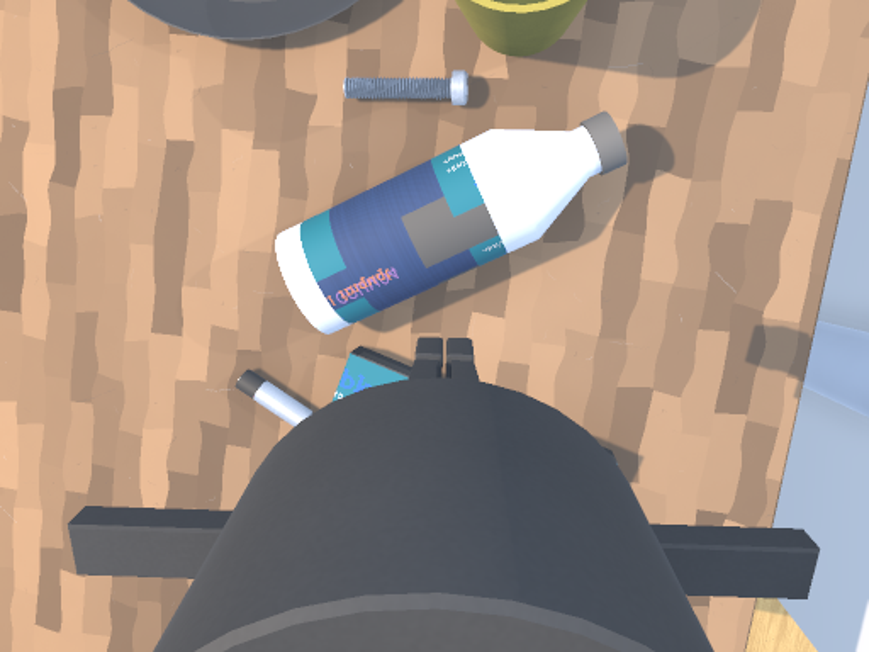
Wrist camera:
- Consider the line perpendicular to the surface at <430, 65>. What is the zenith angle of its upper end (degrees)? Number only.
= 0
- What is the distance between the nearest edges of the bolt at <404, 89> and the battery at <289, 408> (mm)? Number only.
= 177
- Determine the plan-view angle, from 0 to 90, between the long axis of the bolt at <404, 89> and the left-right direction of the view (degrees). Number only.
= 2
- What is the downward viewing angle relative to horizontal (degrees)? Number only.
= 80
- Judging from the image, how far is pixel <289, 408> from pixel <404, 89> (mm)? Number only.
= 203
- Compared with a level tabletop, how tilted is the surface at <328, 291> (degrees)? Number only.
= 21
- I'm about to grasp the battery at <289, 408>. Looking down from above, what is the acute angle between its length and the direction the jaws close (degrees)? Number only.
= 31
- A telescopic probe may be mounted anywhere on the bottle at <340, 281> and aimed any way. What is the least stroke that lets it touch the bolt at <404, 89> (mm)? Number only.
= 27
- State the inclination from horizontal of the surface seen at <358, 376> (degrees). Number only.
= 0
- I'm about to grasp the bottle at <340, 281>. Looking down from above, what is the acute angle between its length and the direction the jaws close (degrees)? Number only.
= 26
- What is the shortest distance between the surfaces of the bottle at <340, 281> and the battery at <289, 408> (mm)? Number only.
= 59
